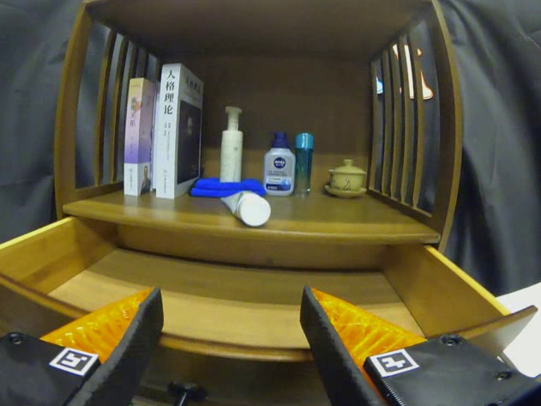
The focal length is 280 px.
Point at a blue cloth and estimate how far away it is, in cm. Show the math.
Location: (207, 187)
Opposite edges: (192, 187), (263, 187)
Apparent size = 263 − 192 = 71 px
Actual size ≈ 13.1 cm
Distance from the camera = focal length × actual size / apparent size = 280 × 13.1 / 71 = 51.7 cm
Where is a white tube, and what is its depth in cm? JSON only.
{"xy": [249, 207], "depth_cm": 32.7}
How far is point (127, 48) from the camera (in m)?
0.480
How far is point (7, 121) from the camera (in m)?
0.659
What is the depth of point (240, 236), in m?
0.318
